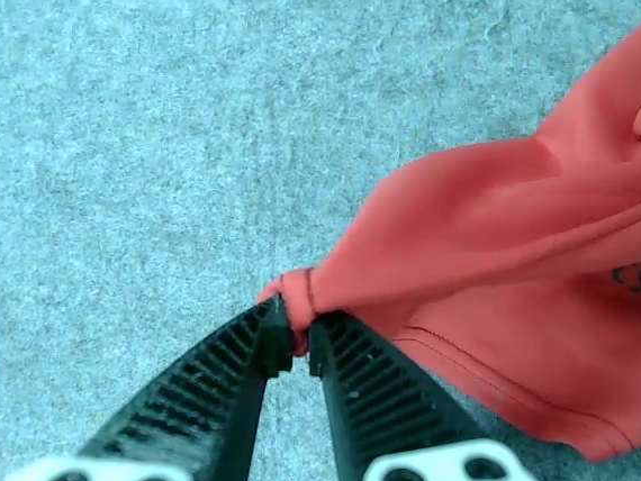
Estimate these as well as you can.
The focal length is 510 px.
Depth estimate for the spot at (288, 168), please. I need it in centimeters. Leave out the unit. 27.1
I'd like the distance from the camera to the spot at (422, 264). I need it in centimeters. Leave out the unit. 14.7
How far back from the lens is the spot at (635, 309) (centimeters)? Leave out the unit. 18.9
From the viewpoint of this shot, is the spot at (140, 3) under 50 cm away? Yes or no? Yes
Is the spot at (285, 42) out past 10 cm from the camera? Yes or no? Yes
